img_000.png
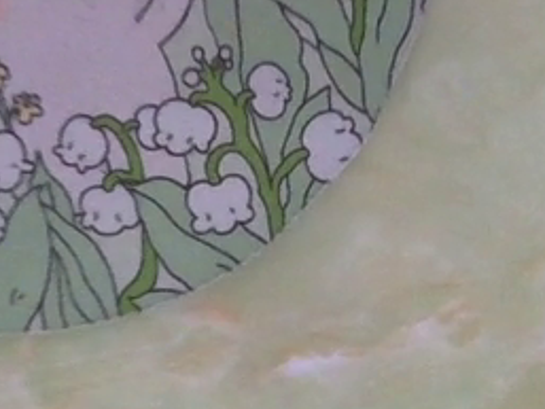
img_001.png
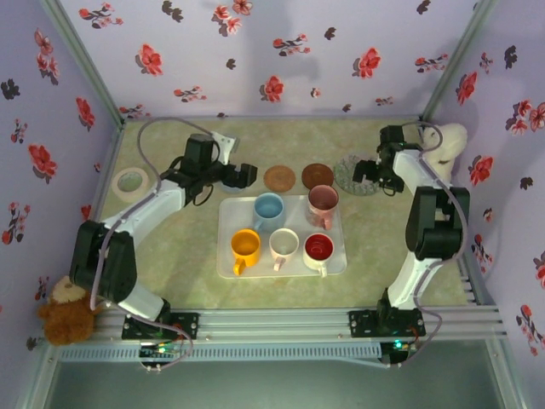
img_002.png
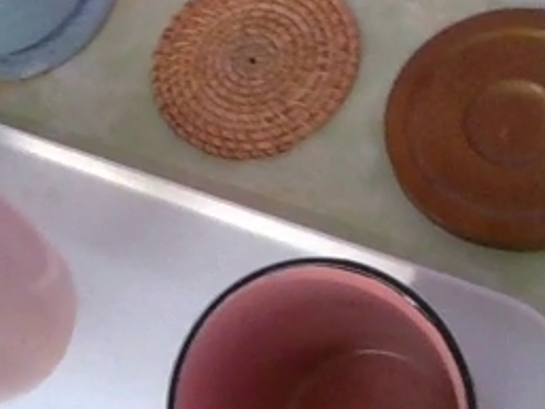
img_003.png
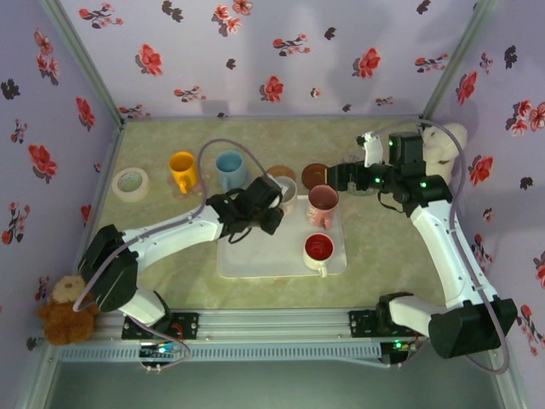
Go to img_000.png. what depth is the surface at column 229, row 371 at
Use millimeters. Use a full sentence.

From the lens, the surface at column 229, row 371 is about 180 mm away.

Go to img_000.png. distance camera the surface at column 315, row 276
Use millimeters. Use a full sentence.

The surface at column 315, row 276 appears at a camera distance of 178 mm.

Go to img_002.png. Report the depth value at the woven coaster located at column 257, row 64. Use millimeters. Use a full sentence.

The woven coaster located at column 257, row 64 appears at a camera distance of 416 mm.

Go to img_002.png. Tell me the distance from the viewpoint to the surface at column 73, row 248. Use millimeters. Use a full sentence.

The photo places the surface at column 73, row 248 at a depth of 410 mm.

